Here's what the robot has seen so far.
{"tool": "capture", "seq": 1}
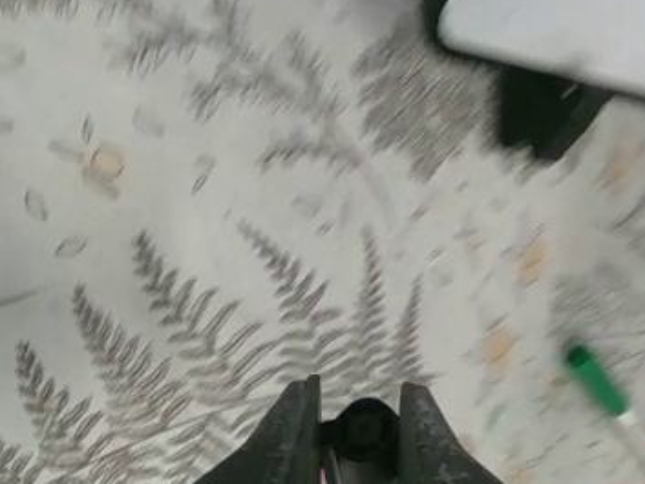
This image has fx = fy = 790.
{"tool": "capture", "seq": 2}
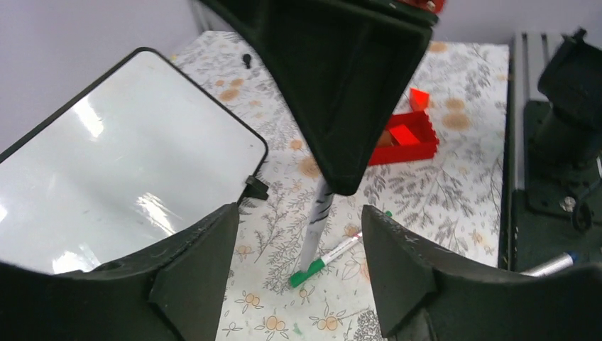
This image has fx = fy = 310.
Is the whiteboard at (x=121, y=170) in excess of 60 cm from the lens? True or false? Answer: False.
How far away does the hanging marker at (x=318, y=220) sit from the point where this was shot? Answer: About 16.1 cm.
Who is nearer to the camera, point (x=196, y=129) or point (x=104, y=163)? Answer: Point (x=104, y=163).
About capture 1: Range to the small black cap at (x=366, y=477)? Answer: About 13.4 cm.
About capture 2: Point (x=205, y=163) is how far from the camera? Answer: About 37.8 cm.
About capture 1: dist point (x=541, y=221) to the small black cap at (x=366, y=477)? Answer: About 17.8 cm.
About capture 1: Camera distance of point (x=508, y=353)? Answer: About 28.5 cm.
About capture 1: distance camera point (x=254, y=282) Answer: About 21.6 cm.
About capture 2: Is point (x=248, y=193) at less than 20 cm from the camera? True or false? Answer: False.
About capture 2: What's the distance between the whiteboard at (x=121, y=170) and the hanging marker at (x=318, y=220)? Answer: About 25.4 cm.
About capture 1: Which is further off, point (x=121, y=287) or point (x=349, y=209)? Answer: Point (x=349, y=209).
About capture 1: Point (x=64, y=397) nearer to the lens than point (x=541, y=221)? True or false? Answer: True.
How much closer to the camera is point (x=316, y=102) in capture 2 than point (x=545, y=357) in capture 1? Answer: 17.1 cm.
